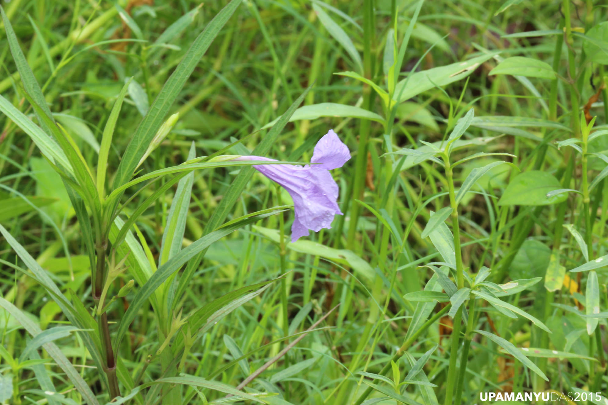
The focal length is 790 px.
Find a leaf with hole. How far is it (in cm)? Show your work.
Pixel: (532, 189)
Edges: (502, 194), (561, 186)
Size in the image = sqrt((561 - 502)^2 + (194 - 186)^2) = 60 px
Actual size ≈ 2.9 cm
Depth = focal length * actual size / size in the image = 790 * 2.9 / 60 = 38.2 cm
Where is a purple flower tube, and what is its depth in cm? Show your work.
Pixel: (310, 184)
Edges: (302, 236), (331, 129)
Size in the image = sqrt((331 - 302)^2 + (236 - 129)^2) = 111 px
Actual size ≈ 4.3 cm
Depth = focal length * actual size / size in the image = 790 * 4.3 / 111 = 30.6 cm
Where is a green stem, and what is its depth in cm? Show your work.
Pixel: (104, 322)
Edges: (98, 243), (112, 398)
Size in the image = sqrt((112 - 98)^2 + (398 - 243)^2) = 156 px
Actual size ≈ 6.0 cm
Depth = focal length * actual size / size in the image = 790 * 6.0 / 156 = 30.4 cm
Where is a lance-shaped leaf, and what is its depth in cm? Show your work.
Pixel: (514, 352)
Edges: (477, 330), (548, 379)
Size in the image = sqrt((548 - 477)^2 + (379 - 330)^2) = 86 px
Actual size ≈ 3.4 cm
Depth = focal length * actual size / size in the image = 790 * 3.4 / 86 = 31.2 cm
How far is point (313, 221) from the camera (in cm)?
30.4
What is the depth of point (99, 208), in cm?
29.1
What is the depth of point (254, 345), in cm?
43.5
